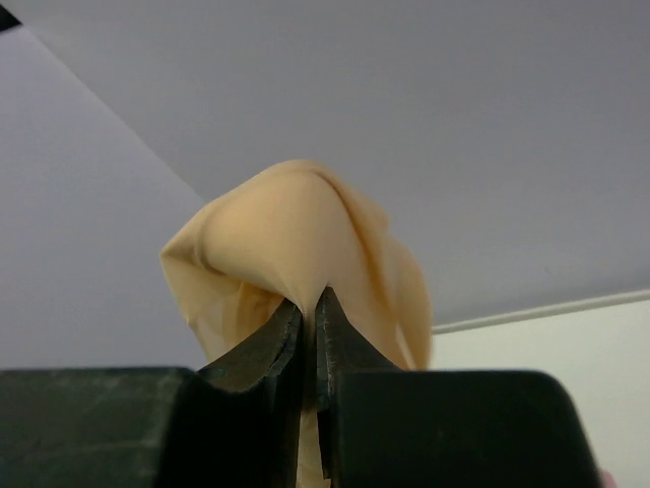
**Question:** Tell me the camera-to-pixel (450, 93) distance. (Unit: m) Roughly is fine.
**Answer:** It's roughly 0.44 m from the lens.

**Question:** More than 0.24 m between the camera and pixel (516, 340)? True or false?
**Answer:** true

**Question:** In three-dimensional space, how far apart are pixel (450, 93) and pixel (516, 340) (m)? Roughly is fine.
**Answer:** roughly 0.35 m

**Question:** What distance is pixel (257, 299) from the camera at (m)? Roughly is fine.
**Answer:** Estimated at 0.14 m.

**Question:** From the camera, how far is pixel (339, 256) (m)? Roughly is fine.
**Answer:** It's roughly 0.14 m from the lens.

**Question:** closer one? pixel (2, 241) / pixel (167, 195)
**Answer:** The closer one is pixel (2, 241).

